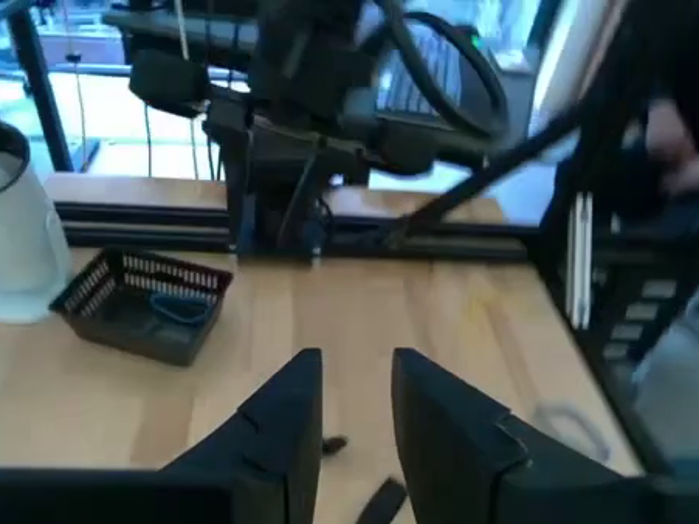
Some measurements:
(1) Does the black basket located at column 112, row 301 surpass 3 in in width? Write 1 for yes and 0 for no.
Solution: 1
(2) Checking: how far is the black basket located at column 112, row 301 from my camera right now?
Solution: 57.2 cm.
